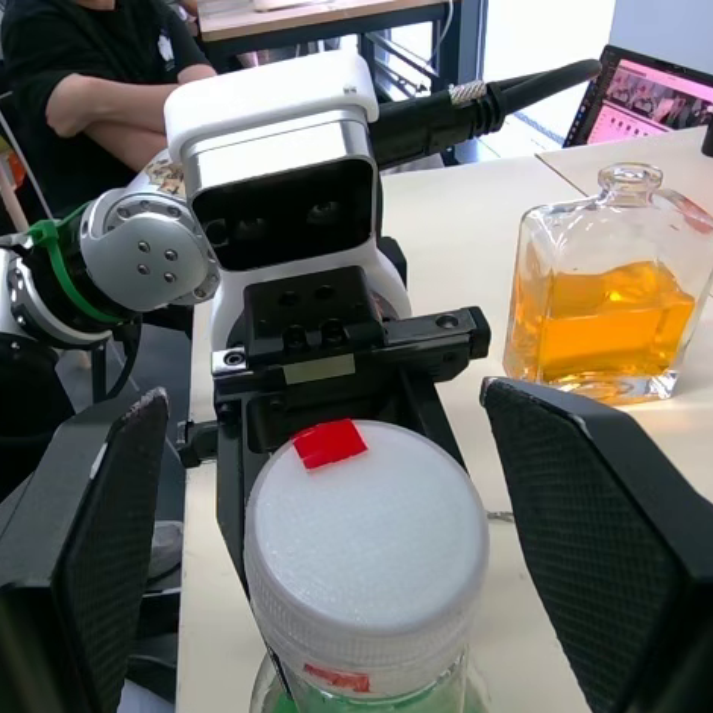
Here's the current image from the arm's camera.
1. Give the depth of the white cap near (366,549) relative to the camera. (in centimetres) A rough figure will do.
around 9 centimetres
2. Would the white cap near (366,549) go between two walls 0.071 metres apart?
yes
